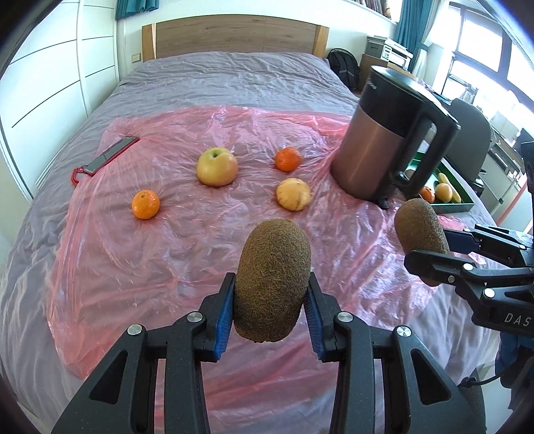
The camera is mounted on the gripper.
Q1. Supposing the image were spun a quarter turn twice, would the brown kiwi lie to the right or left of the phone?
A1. Left

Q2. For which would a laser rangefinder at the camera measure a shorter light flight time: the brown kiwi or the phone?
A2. The brown kiwi

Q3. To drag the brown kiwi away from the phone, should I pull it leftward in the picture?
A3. No

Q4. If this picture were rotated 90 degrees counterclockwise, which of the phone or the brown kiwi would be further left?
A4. The phone

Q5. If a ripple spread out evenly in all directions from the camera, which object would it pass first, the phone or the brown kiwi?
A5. The brown kiwi

